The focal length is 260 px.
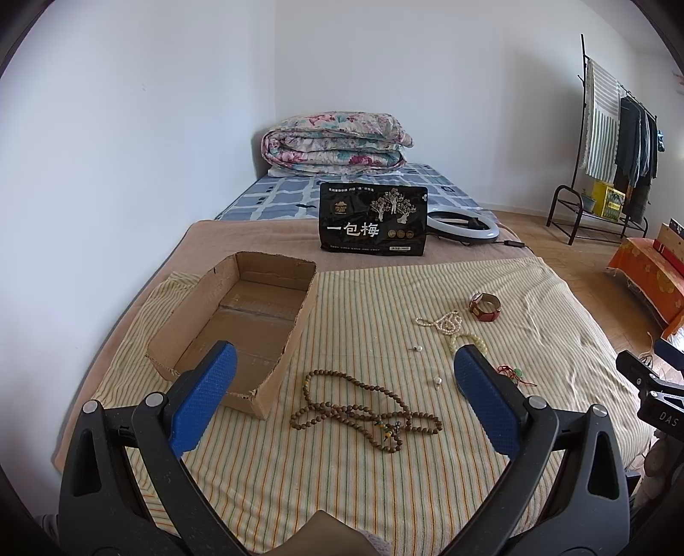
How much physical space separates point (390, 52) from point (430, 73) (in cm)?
29.7

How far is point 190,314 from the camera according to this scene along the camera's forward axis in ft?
1.13

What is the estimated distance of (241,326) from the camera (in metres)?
0.38

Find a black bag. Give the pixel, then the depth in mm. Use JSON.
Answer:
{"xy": [373, 220], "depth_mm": 561}

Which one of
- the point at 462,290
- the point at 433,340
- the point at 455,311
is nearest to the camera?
the point at 433,340

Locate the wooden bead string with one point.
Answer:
(368, 411)

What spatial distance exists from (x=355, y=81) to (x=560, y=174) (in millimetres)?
1884

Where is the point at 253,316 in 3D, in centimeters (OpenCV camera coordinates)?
(-14.2, 7.3, 40.0)

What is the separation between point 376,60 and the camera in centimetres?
128.3

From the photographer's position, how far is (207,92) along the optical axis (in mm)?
640

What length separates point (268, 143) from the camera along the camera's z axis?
44.28 inches

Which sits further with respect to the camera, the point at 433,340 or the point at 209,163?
the point at 209,163

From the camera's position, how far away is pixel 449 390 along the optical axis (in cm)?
29.6

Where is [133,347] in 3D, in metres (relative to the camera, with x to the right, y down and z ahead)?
(-0.352, 0.129, 0.324)

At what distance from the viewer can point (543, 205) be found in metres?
1.80

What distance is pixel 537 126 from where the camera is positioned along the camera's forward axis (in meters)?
1.43

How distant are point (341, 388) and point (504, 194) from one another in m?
2.11

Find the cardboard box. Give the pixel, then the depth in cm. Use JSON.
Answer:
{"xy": [240, 325], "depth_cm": 38.1}

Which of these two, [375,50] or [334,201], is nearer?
[334,201]

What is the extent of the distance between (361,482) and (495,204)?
7.104ft
